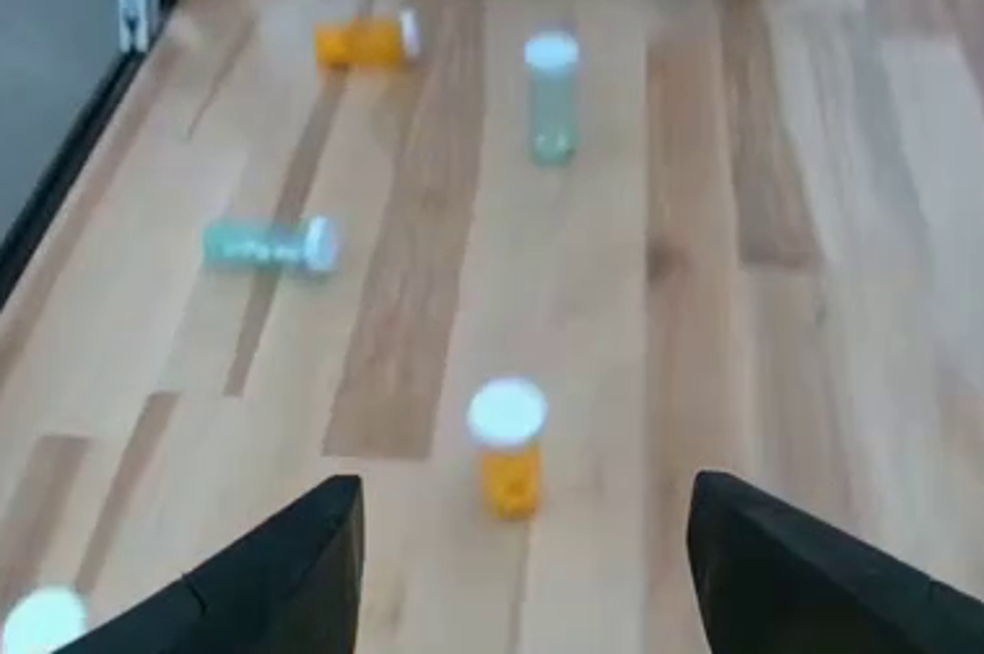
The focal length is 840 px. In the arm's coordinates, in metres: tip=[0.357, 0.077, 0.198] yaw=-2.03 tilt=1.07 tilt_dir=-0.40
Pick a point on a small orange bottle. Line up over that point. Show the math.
Small orange bottle: at (507, 445)
Where the gripper would land: below the picture
Error right in the picture: about -0.008 m
Error up in the picture: about 0.106 m
Picture right, in the arm's axes = (cos(yaw), sin(yaw)) = (cos(-2.03), sin(-2.03)) = (-0.443, -0.896)
Picture up, in the arm's axes = (-sin(yaw), cos(yaw)) = (0.896, -0.443)
Move = error right * picture right + error up * picture up = -0.008 * (-0.443, -0.896) + 0.106 * (0.896, -0.443) = (0.099, -0.040) m
Goal = tip + move = (0.357, 0.077) + (0.099, -0.040) = (0.456, 0.037) m
Distance to move = sqrt(0.099^2 + (-0.040)^2) = 0.107 m
Lined up before the move (within 0.02 m)? 0.107 >= 0.02, so no
